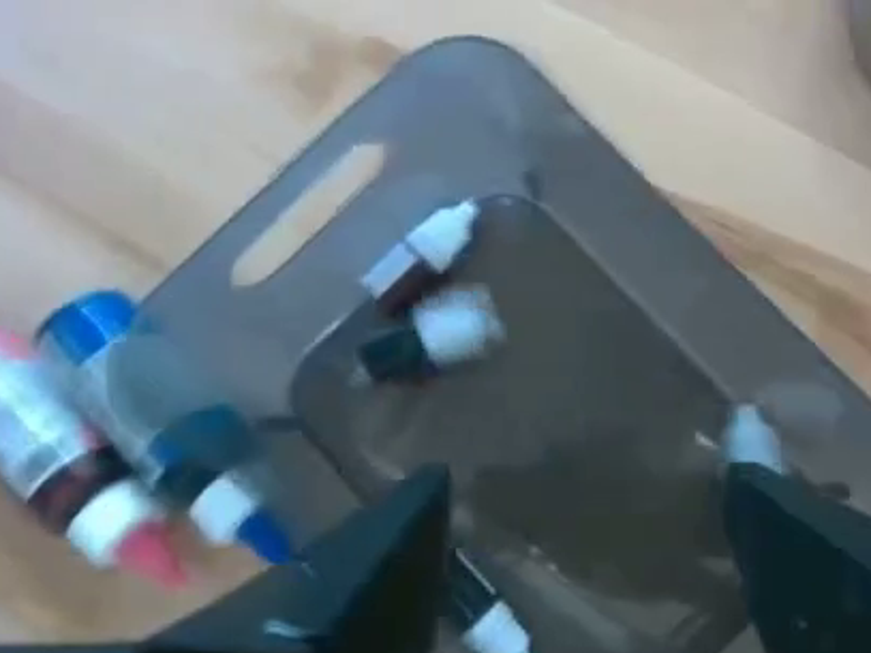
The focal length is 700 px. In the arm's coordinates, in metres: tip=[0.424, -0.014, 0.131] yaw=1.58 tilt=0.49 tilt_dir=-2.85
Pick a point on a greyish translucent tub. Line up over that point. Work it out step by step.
Greyish translucent tub: at (596, 407)
Where the gripper would land: (628, 482)
Gap right in the image ≈ -0.011 m
Gap up in the image ≈ 0.026 m
Image right, in the arm's axes = (cos(yaw), sin(yaw)) = (cos(1.58), sin(1.58)) = (-0.009, 1.000)
Image up, in the arm's axes = (-sin(yaw), cos(yaw)) = (-1.000, -0.009)
Move = gap right × image right + gap up × image up = -0.011 × (-0.009, 1.000) + 0.026 × (-1.000, -0.009) = (-0.026, -0.011) m
Goal = tip + move = (0.424, -0.014) + (-0.026, -0.011) = (0.398, -0.025) m
Distance to move = √((-0.026)² + (-0.011)²) = 0.028 m
Lined up before the move (within 0.02 m)? 0.028 ≥ 0.02, so no
